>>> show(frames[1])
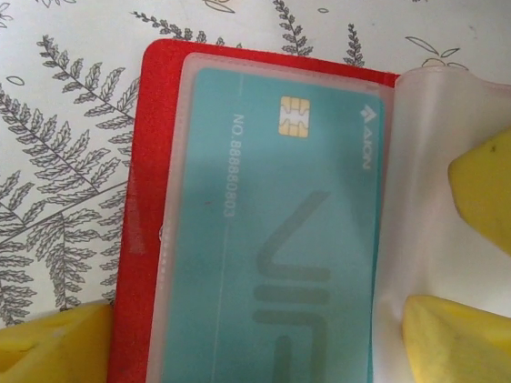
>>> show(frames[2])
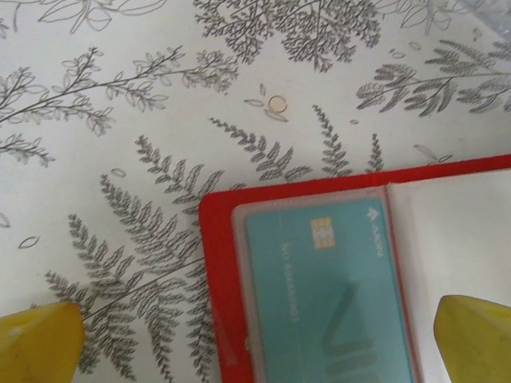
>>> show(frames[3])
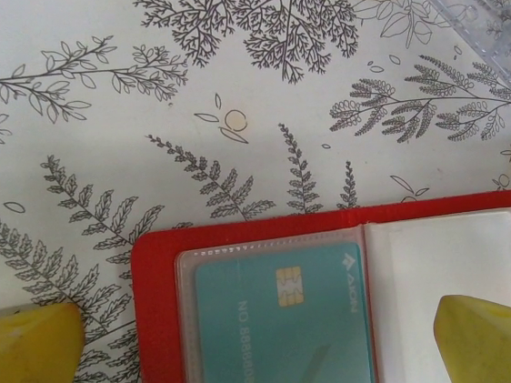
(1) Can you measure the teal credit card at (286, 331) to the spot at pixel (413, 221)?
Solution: It comes to 0.06 meters.
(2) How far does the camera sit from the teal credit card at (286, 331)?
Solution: The teal credit card at (286, 331) sits about 0.10 meters away.
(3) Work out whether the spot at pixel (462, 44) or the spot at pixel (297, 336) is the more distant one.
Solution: The spot at pixel (462, 44), it's more distant.
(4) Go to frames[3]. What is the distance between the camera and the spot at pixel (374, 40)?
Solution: The camera is 0.14 meters from the spot at pixel (374, 40).
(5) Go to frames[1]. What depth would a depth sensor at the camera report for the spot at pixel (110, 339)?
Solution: It's roughly 0.09 meters from the lens.
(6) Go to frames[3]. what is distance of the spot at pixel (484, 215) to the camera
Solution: Its depth is about 0.13 meters.
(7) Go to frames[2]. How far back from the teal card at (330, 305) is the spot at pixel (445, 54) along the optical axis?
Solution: Looks like 0.04 meters.
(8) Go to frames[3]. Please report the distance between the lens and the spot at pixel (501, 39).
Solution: 0.16 meters from the camera.
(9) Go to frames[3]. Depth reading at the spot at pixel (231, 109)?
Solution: 0.12 meters or so.
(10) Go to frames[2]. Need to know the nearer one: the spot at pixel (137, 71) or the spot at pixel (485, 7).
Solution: It looks like the spot at pixel (137, 71) is nearer.
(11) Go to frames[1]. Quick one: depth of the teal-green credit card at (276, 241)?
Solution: I'd say 0.09 meters.
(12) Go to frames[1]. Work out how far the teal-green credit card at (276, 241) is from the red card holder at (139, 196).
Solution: 0.04 meters
